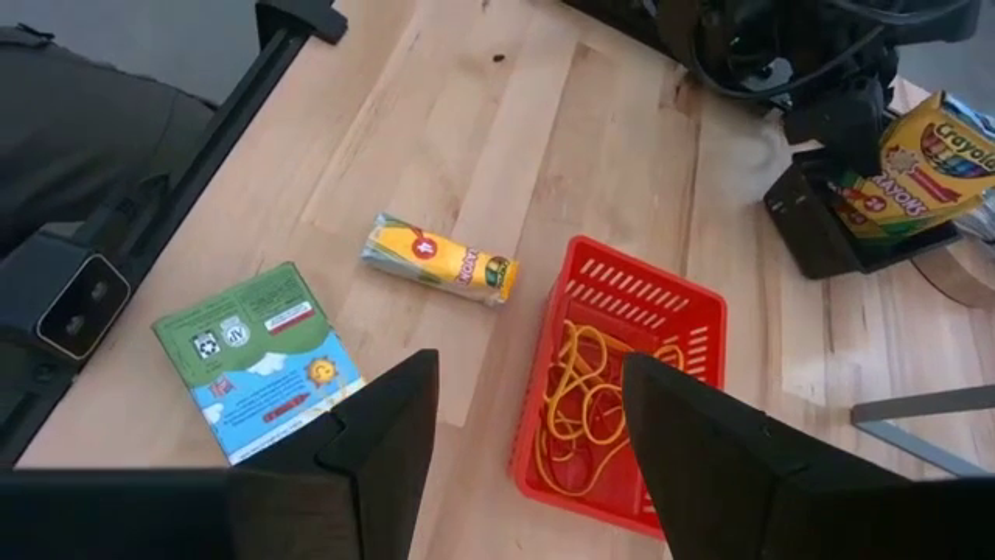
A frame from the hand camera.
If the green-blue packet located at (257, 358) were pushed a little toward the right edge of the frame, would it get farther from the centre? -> no
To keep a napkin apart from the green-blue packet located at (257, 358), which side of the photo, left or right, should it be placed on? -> right
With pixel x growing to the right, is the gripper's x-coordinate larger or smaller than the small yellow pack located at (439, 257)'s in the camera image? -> larger
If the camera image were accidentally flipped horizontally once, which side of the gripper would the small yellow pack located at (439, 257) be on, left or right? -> right
